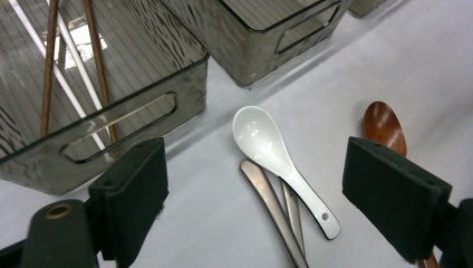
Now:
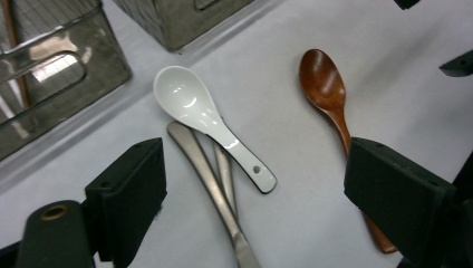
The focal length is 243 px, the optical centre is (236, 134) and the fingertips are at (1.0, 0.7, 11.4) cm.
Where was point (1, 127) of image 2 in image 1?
[96, 157]
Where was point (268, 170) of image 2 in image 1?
[334, 217]
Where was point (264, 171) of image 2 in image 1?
[332, 218]
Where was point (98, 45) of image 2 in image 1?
[193, 85]
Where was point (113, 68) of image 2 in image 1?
[195, 103]
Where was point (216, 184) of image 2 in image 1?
[288, 227]
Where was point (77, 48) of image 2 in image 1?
[178, 89]
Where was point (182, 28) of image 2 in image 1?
[258, 68]
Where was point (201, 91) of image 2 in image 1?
[274, 132]
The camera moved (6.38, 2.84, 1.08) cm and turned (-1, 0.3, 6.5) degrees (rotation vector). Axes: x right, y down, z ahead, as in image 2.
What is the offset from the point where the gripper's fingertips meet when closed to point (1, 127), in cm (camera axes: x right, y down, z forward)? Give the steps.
Same point in image 1: (96, 157)
Lens distortion: small
Corrected for the turn = (96, 157) rotated by (1, -0.3, -6.5) degrees = (98, 169)
Parallax in x = 98 - 1 = 97 px
Pixels from centre = 98 - 236 = -138 px
Depth = (focal length * move right - pixels from centre * move ahead) / parallax = (243 * 6.38 - (-138) * 1.08) / 97 = (1550.34 - (-149.04)) / 97 = 1699.38 / 97 = 17.5 cm
Right of the camera ≈ -17.1 cm
Down from the camera ≈ -0.5 cm
From the fingertips = (right, down, depth) - fingertips = (-17.1, -0.5, 17.5) - (1.0, 0.7, 11.4) = (-18.1, -1.2, 6.1) cm
Would the fingertips close on that exact spot? no
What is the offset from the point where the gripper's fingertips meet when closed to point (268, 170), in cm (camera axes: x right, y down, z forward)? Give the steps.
Same point in image 1: (334, 217)
Lens distortion: small
Corrected for the turn = (334, 217) rotated by (1, -0.3, -6.5) degrees = (340, 201)
Parallax in x = 340 - 268 = 72 px
Pixels from centre = 340 - 236 = 104 px
Depth = (focal length * move right - pixels from centre * move ahead) / parallax = (243 * 6.38 - 104 * 1.08) / 72 = (1550.34 - 112.32) / 72 = 1438.02 / 72 = 20.0 cm
Right of the camera = (x - centre x) * depth / focal length = (268 - 236) * 20.0 / 243 = 2.6 cm
Down from the camera = (y - centre y) * depth / focal length = (170 - 134) * 20.0 / 243 = 3.0 cm
From the fingertips = (right, down, depth) - fingertips = (2.6, 3.0, 20.0) - (1.0, 0.7, 11.4) = (1.6, 2.3, 8.6) cm
Would the fingertips close on that exact spot? no
